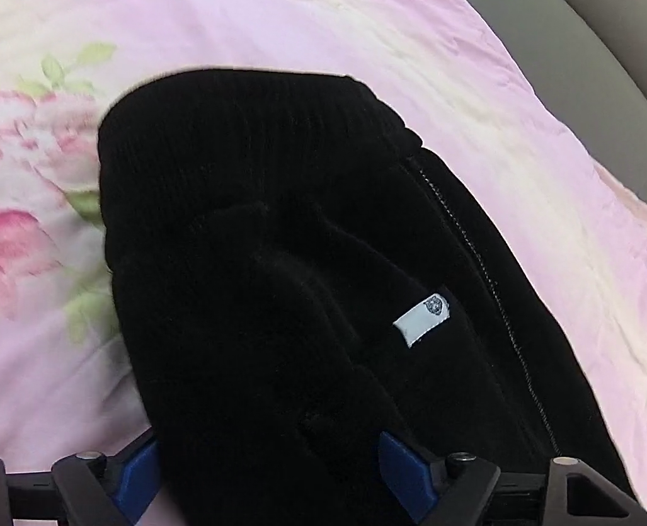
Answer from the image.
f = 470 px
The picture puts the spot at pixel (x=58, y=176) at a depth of 17.2 centimetres.
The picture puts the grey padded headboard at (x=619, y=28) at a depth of 89.1 centimetres.
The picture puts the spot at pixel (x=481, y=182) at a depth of 47.8 centimetres.
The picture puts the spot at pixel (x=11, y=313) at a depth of 13.2 centimetres.
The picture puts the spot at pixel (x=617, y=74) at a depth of 92.2 centimetres.
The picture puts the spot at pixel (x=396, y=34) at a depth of 57.5 centimetres.
